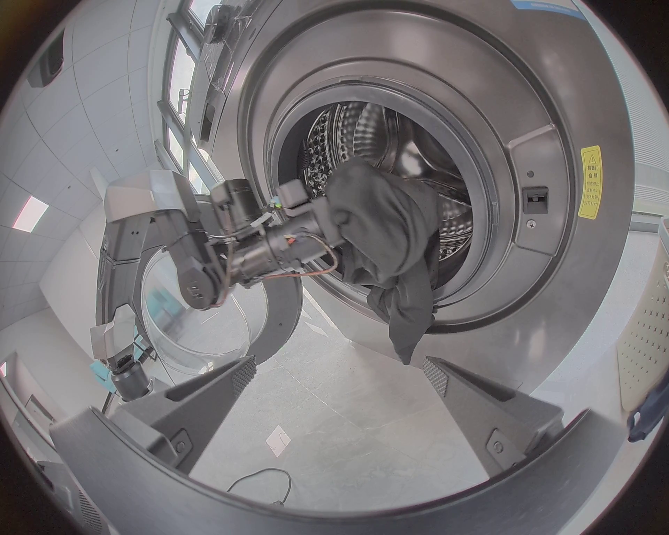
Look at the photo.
How far from the camera would you say the point at column 480, row 250 is?
A) 13.3 inches
B) 8.8 inches
C) 5.8 inches
D) 20.3 inches
C) 5.8 inches
The point at column 283, row 398 or the point at column 440, row 136: which one is farther away from the camera?
A) the point at column 283, row 398
B) the point at column 440, row 136
A) the point at column 283, row 398
Depth comparison between the point at column 259, row 136 and the point at column 355, row 310: which is farther?
A) the point at column 355, row 310
B) the point at column 259, row 136
A) the point at column 355, row 310
How far from the camera would you say the point at column 345, row 347 is?
A) 25.2 inches
B) 14.8 inches
C) 8.6 inches
D) 5.0 inches
A) 25.2 inches
What is the distance between the camera and the point at column 197, row 167?
A) 75.8 inches
B) 124.7 inches
A) 75.8 inches
Tell me the distance between the point at column 197, row 167 and the point at column 355, row 310.
A) 113.5 inches
B) 387.2 inches
C) 257.2 inches
D) 170.9 inches
A) 113.5 inches
What's the as-the-crow-flies distance from the point at column 283, row 398 to the point at column 259, row 136?
A) 30.6 inches
B) 58.3 inches
A) 30.6 inches
